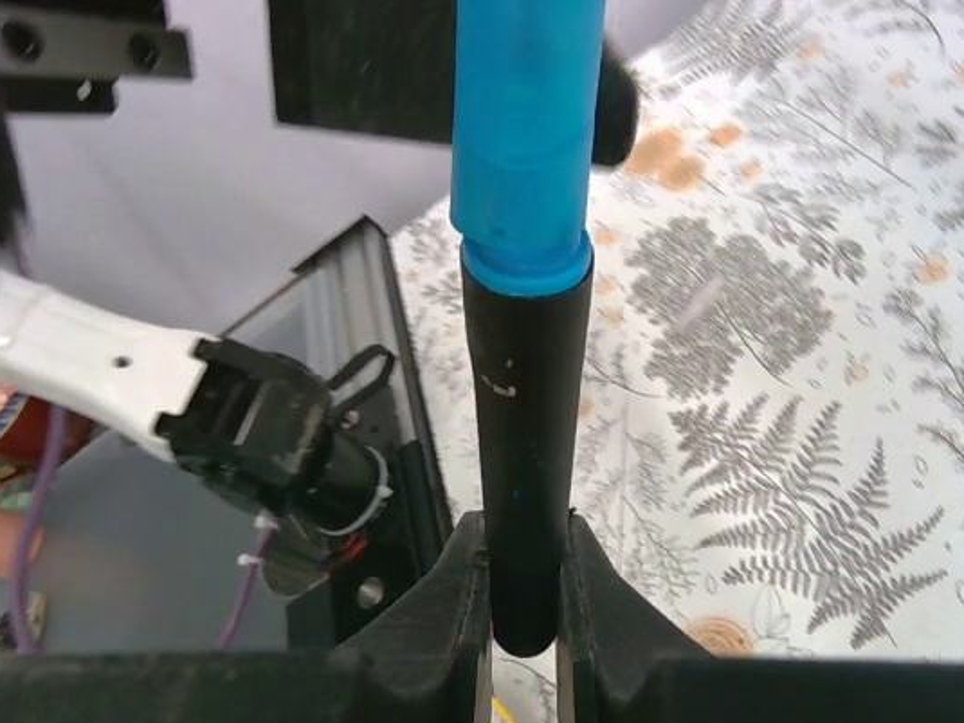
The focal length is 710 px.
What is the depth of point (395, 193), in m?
0.663
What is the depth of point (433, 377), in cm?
51.9
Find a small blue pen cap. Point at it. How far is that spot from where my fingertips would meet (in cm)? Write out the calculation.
Where the fingertips would meet: pixel (530, 531), depth ≈ 14.9 cm
Small blue pen cap: pixel (527, 53), depth ≈ 6.4 cm
Ahead = object depth − fingertip depth = 6.4 − 14.9 = -8.5 cm
Right of the fingertips ≈ 0.0 cm
Down from the fingertips ≈ -5.4 cm
Straight-line distance = √(ahead² + right² + down²) = √((-8.5)² + 0.0² + (-5.4)²) = 10.1 cm
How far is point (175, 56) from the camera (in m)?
0.138
